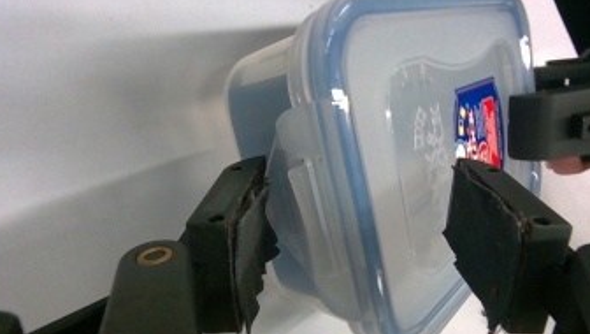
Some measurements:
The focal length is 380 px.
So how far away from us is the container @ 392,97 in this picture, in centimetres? 8.7 centimetres, roughly.
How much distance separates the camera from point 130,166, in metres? Roughly 0.116 metres from the viewpoint.
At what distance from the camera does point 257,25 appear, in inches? It's about 6.2 inches away.
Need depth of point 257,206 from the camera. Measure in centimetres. About 8.6 centimetres from the camera.
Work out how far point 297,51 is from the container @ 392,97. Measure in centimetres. 2.5 centimetres or so.
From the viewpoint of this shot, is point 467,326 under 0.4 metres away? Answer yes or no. yes
